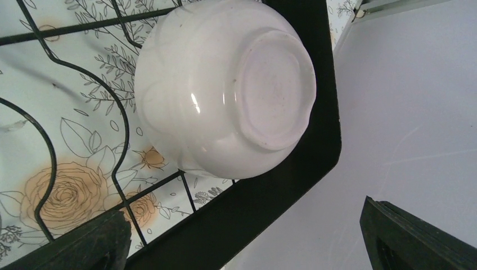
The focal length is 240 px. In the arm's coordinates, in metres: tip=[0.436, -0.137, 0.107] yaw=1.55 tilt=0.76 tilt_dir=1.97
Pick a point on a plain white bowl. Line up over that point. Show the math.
Plain white bowl: pixel (225, 82)
Where the gripper would land: (156, 170)
Offset right in the picture ≈ 0.006 m
Offset up in the picture ≈ 0.055 m
Picture right, in the arm's axes = (cos(yaw), sin(yaw)) = (cos(1.55), sin(1.55)) = (0.021, 1.000)
Picture up, in the arm's axes = (-sin(yaw), cos(yaw)) = (-1.000, 0.021)
Move = offset right × picture right + offset up × picture up = 0.006 × (0.021, 1.000) + 0.055 × (-1.000, 0.021) = (-0.055, 0.007) m
Goal = tip + move = (0.436, -0.137) + (-0.055, 0.007) = (0.381, -0.130) m
Length of the move = √((-0.055)² + 0.007²) = 0.055 m
Lined up already (within 0.02 m)? 0.055 ≥ 0.02, so no
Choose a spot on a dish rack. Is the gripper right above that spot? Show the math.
Dish rack: pixel (224, 224)
Where the gripper would land: (156, 170)
Offset right in the picture ≈ 0.034 m
Offset up in the picture ≈ -0.038 m
Picture right, in the arm's axes = (cos(yaw), sin(yaw)) = (cos(1.55), sin(1.55)) = (0.021, 1.000)
Picture up, in the arm's axes = (-sin(yaw), cos(yaw)) = (-1.000, 0.021)
Move = offset right × picture right + offset up × picture up = 0.034 × (0.021, 1.000) + (-0.038) × (-1.000, 0.021) = (0.039, 0.033) m
Goal = tip + move = (0.436, -0.137) + (0.039, 0.033) = (0.475, -0.104) m
Length of the move = √(0.039² + 0.033²) = 0.051 m
Lined up (within 0.02 m)? 0.051 ≥ 0.02, so no
